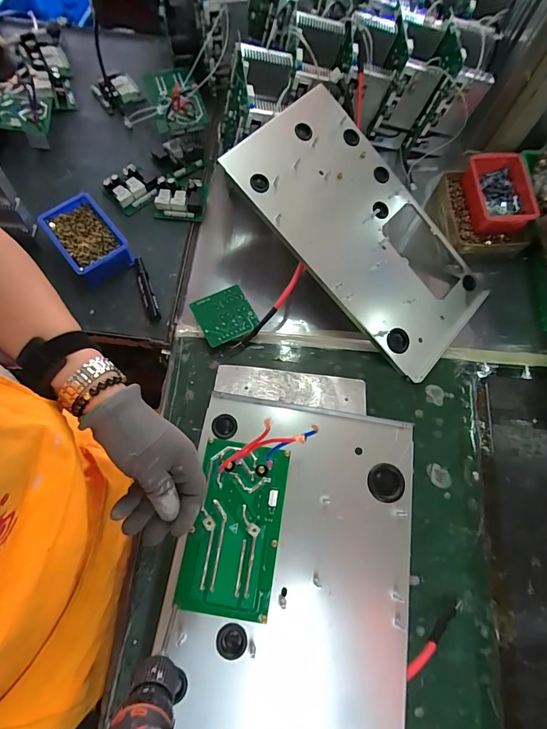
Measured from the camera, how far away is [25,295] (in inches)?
13.31

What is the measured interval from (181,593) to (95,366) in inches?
9.66

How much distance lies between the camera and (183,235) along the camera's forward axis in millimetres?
723

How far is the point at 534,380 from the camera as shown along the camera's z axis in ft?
2.094

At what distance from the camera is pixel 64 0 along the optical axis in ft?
6.167

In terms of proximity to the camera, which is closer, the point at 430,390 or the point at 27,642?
the point at 27,642

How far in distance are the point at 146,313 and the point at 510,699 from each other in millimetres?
775

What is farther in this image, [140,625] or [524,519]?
[524,519]

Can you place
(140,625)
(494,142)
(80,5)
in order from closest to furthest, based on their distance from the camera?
1. (140,625)
2. (494,142)
3. (80,5)

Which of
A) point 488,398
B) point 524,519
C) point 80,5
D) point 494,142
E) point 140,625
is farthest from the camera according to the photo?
point 80,5

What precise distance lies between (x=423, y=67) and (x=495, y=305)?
0.439 m

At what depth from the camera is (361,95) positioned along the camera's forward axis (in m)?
0.693

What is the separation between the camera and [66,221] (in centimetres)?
66.2

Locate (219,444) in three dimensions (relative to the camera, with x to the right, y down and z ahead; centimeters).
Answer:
(-6.2, 9.3, 43.3)

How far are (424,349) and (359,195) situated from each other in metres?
0.286

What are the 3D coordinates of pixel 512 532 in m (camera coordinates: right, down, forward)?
(0.358, 0.252, 0.559)

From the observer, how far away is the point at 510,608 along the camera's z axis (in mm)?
520

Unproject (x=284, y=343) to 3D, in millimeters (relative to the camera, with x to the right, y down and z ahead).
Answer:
(19, -37, 639)

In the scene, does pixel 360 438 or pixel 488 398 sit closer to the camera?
pixel 360 438

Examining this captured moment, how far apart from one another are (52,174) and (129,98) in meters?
0.255

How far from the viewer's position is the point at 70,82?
0.843 m

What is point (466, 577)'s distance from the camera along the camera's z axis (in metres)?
0.531

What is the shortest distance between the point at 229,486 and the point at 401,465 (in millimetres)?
201
